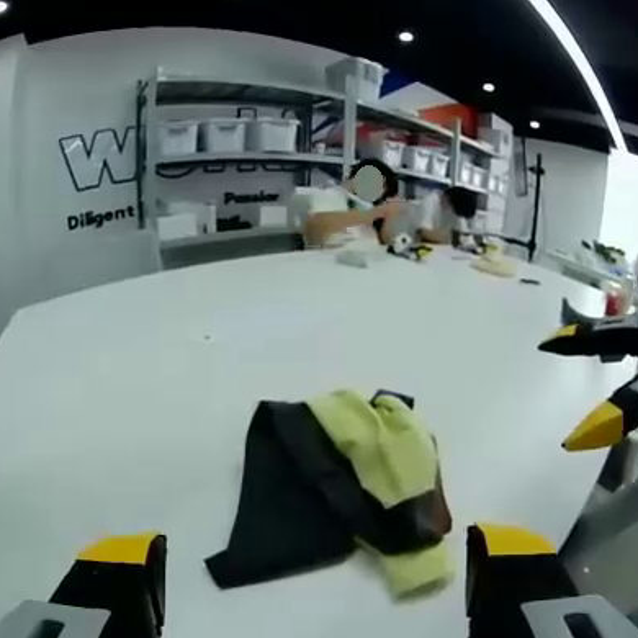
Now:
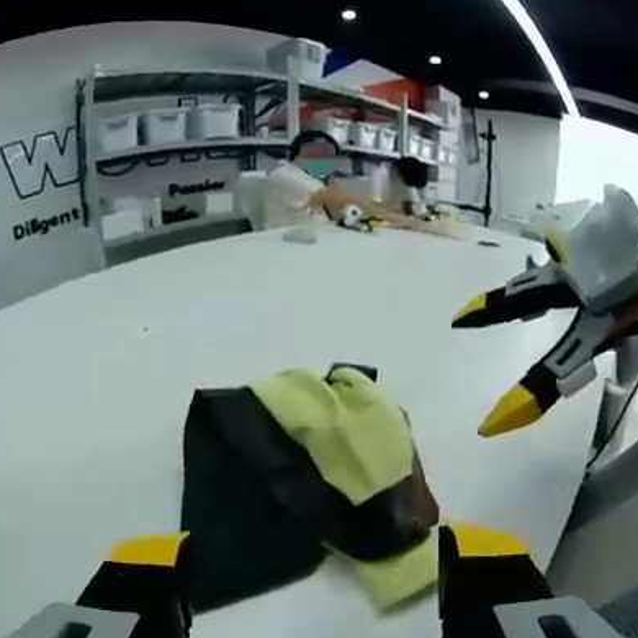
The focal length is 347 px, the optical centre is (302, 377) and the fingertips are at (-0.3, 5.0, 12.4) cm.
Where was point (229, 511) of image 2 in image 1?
[279, 504]
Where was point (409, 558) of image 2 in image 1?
[425, 556]
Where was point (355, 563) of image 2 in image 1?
[380, 556]
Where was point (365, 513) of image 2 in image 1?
[392, 516]
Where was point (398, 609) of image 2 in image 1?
[411, 596]
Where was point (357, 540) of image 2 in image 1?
[383, 537]
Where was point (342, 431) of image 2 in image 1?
[383, 448]
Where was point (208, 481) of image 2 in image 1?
[264, 479]
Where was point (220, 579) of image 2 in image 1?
[266, 559]
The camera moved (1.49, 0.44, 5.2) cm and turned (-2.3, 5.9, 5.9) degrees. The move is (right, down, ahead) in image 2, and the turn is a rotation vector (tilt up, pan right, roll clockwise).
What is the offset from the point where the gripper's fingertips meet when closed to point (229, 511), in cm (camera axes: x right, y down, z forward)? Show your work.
In image 1: (279, 504)
Lens distortion: too large to triangulate
Estimated depth: about 22.8 cm
Right of the camera: about -5.1 cm
Down from the camera: about 9.4 cm
Offset = (right, down, depth) - fingertips = (-5.1, 9.4, 22.8) - (-0.3, 5.0, 12.4) = (-4.8, 4.4, 10.4) cm
Between the fingers? no
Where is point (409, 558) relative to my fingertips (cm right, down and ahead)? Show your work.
In image 1: (425, 556)
Lens distortion: too large to triangulate
Estimated depth: about 19.1 cm
Right of the camera: about 6.8 cm
Down from the camera: about 11.5 cm
Offset = (right, down, depth) - fingertips = (6.8, 11.5, 19.1) - (-0.3, 5.0, 12.4) = (7.1, 6.5, 6.7) cm
Between the fingers? no
